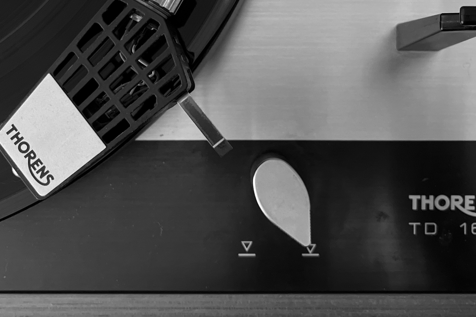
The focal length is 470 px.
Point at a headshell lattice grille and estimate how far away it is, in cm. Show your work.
Location: (124, 69)
Edge pixels: (100, 138), (144, 6)
Apparent span = sqrt((144 - 100)^2 + (138 - 6)^2) = 139 px
Physical span: about 4.2 cm
Distance = focal length * physical span / apparent span = 470 * 4.2 / 139 = 14.2 cm
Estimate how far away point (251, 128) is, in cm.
16.7
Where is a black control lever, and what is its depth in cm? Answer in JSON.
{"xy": [451, 28], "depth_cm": 13.3}
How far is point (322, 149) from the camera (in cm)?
16.7
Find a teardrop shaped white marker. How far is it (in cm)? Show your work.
Location: (283, 198)
Edge pixels: (264, 160), (307, 245)
Apparent span = sqrt((307 - 264)^2 + (245 - 160)^2) = 95 px
Physical span: about 3.1 cm
Distance = focal length * physical span / apparent span = 470 * 3.1 / 95 = 15.3 cm
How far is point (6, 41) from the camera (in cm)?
15.9
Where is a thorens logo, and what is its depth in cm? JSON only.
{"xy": [459, 204], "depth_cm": 16.9}
